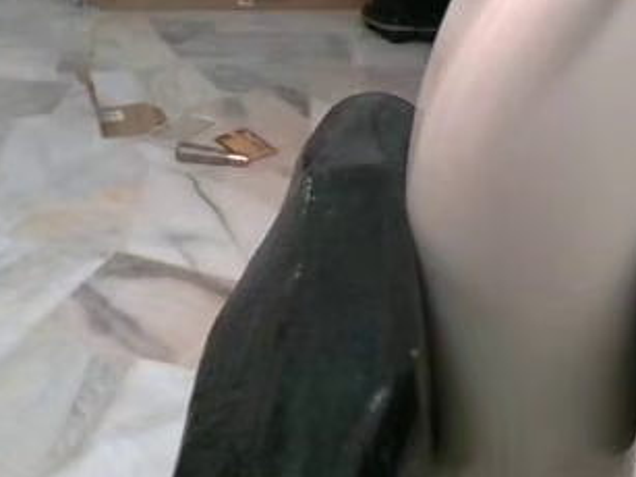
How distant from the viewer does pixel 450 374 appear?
2.87 inches

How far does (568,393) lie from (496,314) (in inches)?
0.40

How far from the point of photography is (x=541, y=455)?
2.92 inches

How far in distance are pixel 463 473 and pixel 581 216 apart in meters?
0.03

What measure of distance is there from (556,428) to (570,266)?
0.02m

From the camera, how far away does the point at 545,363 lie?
0.222 ft

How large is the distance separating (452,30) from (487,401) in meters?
0.03

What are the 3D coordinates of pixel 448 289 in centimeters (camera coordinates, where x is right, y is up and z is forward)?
(1.1, -0.4, 6.8)

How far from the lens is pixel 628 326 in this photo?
0.07 metres

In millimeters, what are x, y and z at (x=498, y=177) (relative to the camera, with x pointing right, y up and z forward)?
(13, 5, 60)

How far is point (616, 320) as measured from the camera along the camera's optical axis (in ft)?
0.21

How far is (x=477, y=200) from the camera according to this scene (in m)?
0.06

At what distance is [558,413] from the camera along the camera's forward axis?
0.07 m

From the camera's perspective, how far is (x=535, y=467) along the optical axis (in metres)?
0.07

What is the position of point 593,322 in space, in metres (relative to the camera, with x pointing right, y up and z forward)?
(0.022, -0.007, 0.065)

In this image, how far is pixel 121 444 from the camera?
3.811 feet
